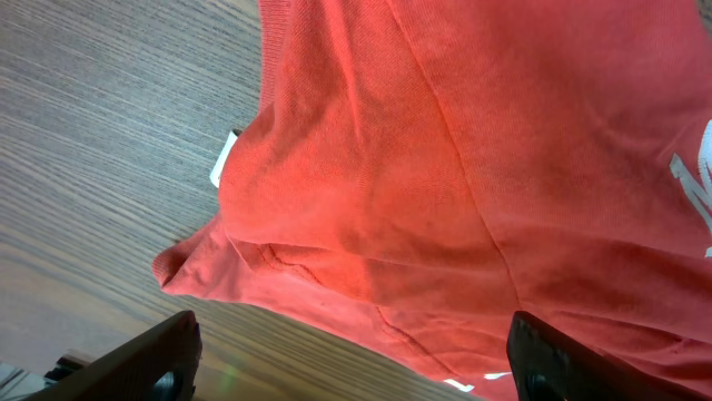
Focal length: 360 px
Prompt: What lateral and vertical jog brings the TCP onto the line toward the red T-shirt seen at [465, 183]? Reply in plain English.
Response: To line the gripper up with the red T-shirt, it should move 4.8 centimeters right and 1.1 centimeters up.

Prompt: How far is it, along the gripper's heading, from the fingertips to the red T-shirt? Reply in plain English.
Response: To be level with the red T-shirt, the gripper must still advance 7.4 centimeters.

